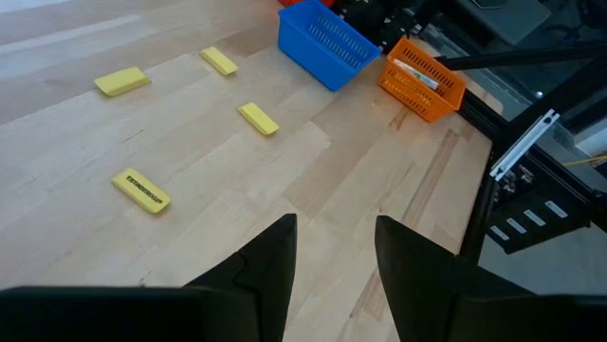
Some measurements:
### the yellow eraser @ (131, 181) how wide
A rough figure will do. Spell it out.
Two centimetres

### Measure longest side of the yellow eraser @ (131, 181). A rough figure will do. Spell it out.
Six centimetres

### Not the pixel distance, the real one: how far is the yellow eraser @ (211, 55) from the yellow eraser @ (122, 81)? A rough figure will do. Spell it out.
Thirteen centimetres

